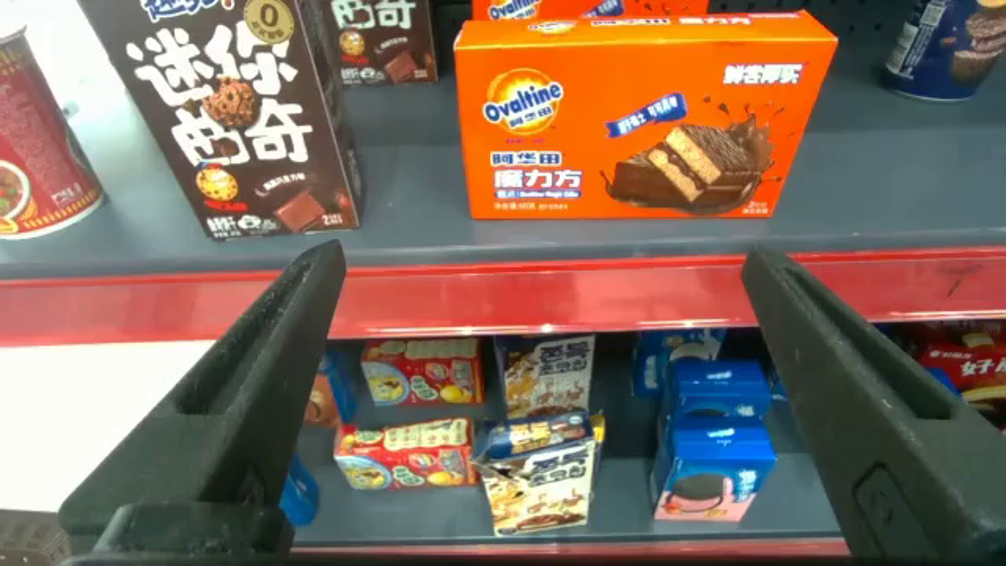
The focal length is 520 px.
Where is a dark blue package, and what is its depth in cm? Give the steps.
Pixel: (717, 387)
Endpoints: (668, 389), (767, 389)
Size in pixels = 767 − 668 = 99 px
Actual size ≈ 9.5 cm
Depth = focal length × actual size / size in pixels = 520 × 9.5 / 99 = 49.9 cm
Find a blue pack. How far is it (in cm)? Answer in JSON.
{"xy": [714, 463], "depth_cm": 49.2}
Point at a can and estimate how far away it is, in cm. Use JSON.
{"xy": [51, 189], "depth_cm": 28.7}
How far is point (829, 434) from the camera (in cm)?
9.3
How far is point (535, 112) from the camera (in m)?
0.252
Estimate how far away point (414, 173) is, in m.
0.334
